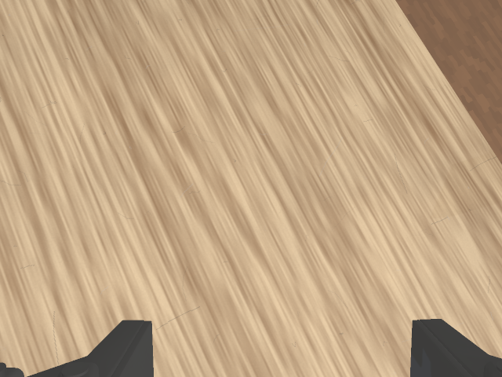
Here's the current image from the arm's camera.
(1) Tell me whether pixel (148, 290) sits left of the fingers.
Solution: Yes
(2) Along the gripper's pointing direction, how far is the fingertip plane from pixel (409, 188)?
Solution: 0.104 m
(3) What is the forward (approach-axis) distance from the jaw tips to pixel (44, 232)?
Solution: 0.070 m
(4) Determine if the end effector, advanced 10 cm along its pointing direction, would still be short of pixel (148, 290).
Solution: No
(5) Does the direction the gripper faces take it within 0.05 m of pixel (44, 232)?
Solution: No
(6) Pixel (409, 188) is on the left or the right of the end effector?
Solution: Right
